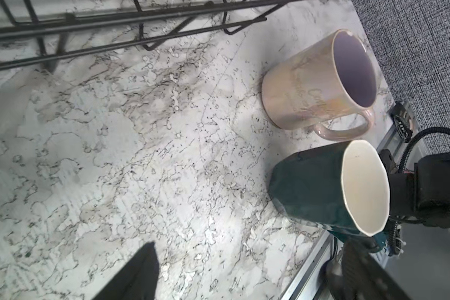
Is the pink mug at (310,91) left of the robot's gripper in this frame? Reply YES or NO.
NO

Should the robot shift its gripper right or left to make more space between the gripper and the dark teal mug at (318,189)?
left

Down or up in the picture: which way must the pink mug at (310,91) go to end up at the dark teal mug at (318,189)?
down

